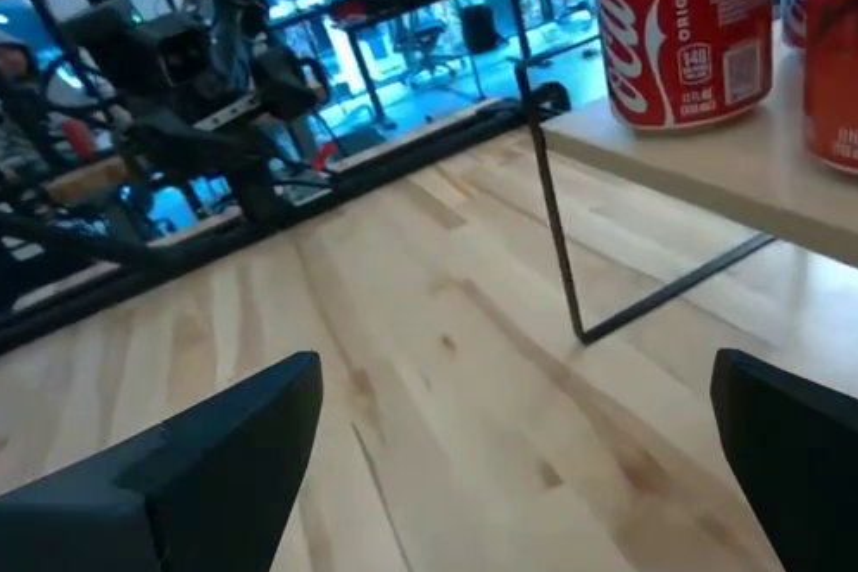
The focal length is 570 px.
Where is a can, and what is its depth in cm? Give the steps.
Position in the image: (686, 26)
Edge pixels: (605, 53), (770, 53)
Apparent size = 770 − 605 = 165 px
Physical size ≈ 6.3 cm
Depth = focal length × physical size / apparent size = 570 × 6.3 / 165 = 21.8 cm
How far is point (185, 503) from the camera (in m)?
0.064
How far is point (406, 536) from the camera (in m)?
0.288
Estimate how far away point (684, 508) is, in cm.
25.7
